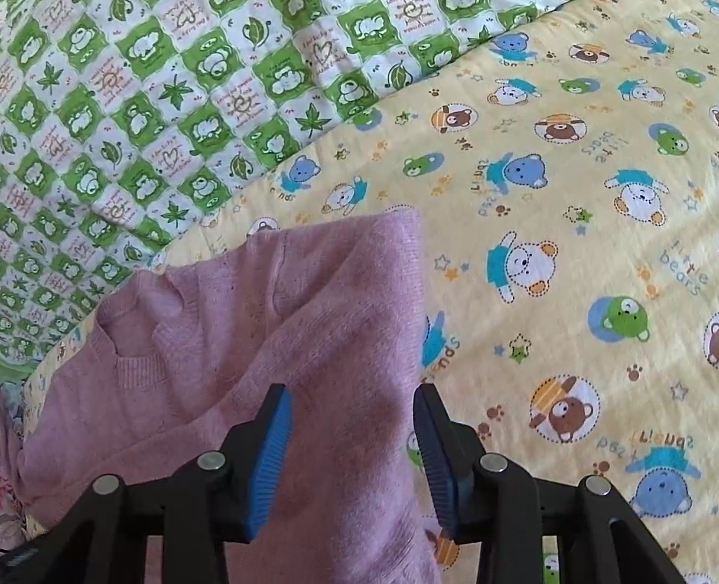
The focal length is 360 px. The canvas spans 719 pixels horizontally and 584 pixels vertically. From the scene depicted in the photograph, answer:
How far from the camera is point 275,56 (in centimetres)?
23.7

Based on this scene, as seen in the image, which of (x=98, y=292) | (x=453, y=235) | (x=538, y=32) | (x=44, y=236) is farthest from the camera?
(x=98, y=292)

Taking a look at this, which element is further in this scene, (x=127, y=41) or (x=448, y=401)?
(x=127, y=41)

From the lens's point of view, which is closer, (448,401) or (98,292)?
(448,401)

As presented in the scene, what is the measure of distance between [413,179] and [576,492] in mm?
194

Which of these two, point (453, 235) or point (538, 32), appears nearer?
point (453, 235)

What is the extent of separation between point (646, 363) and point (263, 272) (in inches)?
8.70

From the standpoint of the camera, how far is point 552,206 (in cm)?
16.4

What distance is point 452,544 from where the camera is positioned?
132 millimetres

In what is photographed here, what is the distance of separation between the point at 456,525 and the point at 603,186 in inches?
6.84

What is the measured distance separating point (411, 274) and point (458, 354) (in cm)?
4.4

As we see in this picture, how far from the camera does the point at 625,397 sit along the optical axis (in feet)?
0.397

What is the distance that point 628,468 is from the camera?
4.21 inches

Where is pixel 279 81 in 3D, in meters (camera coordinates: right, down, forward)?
(-0.063, -0.168, 0.251)

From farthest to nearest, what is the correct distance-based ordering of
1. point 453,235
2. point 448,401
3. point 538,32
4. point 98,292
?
point 98,292, point 538,32, point 453,235, point 448,401

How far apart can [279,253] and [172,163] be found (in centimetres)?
15.6

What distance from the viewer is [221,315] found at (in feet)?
0.801

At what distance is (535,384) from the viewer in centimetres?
14.5

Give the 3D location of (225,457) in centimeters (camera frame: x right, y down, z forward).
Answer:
(-3.2, 3.9, 7.6)

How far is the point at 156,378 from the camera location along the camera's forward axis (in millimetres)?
253

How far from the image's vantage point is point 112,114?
0.748 ft

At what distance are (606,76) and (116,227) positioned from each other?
453 mm

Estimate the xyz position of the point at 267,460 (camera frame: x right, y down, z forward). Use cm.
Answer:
(-2.3, 4.3, 8.3)
